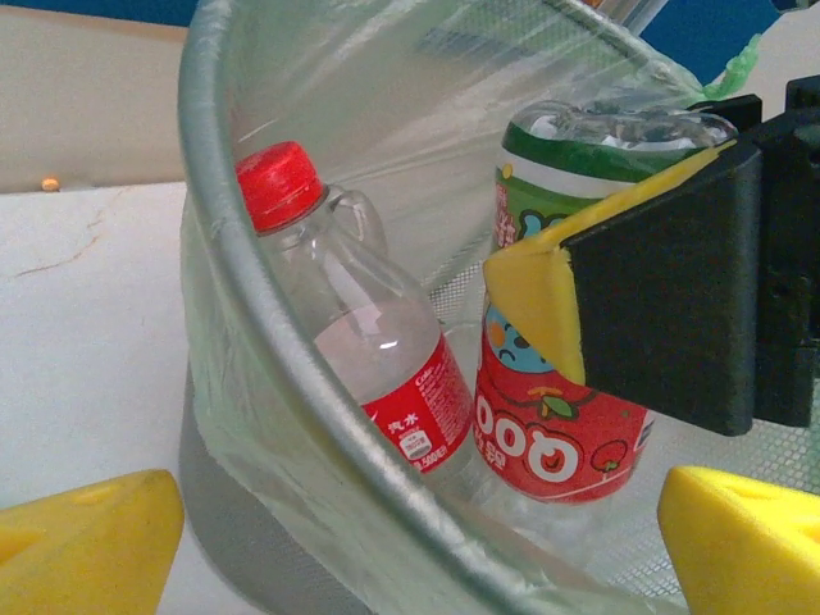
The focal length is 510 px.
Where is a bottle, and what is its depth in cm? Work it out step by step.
Position in the image: (368, 317)
Edge pixels: (267, 149), (458, 467)
Size in pixels = √((458 - 267)² + (467 - 149)²) = 371 px
Physical size ≈ 13.5 cm
Depth = focal length · physical size / size in pixels = 510 · 13.5 / 371 = 18.6 cm
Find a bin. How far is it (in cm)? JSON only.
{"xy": [400, 92], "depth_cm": 22.8}
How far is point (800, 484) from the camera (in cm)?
17.7
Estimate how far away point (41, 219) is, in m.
0.355
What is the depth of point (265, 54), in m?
0.152
